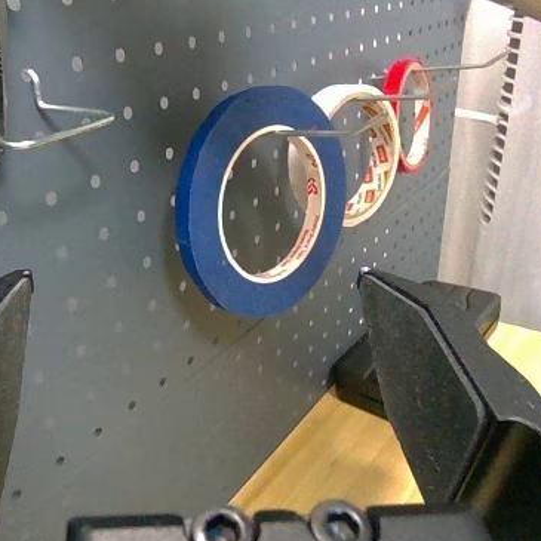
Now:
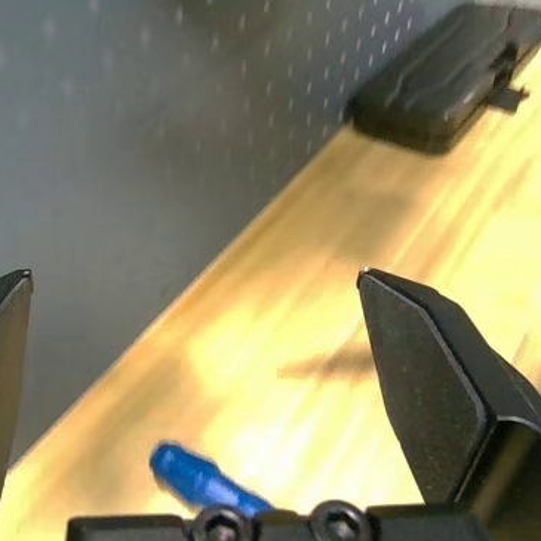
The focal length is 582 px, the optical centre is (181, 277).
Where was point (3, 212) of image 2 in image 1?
[22, 504]
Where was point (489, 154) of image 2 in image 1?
hidden
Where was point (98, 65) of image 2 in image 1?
[117, 372]
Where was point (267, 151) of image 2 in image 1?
[257, 422]
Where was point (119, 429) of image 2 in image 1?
out of view
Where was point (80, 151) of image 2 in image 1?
[94, 443]
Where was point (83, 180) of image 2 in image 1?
[94, 467]
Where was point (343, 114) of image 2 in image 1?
[326, 381]
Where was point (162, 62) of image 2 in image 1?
[170, 362]
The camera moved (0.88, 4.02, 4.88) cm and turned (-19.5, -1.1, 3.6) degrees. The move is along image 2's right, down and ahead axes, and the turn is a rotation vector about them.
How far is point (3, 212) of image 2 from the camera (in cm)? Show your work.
In image 1: (22, 504)
Lens distortion: small
Corrected for the turn = (22, 504) rotated by (19.5, 1.1, -3.6) degrees = (52, 303)
Disparity in y = 303 - 212 = 91 px
Pixels from centre = 303 - 277 = 26 px
Depth = (focal length × move down - pixels from centre × move ahead) / disparity = (582 × 4.02 - 26 × 4.88) / 91 = (2339.64 - 126.88) / 91 = 2212.76 / 91 = 24.3 cm
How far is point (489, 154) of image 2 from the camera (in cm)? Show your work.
In image 1: hidden, so can't triangulate
Estimated depth ≈ 45.3 cm
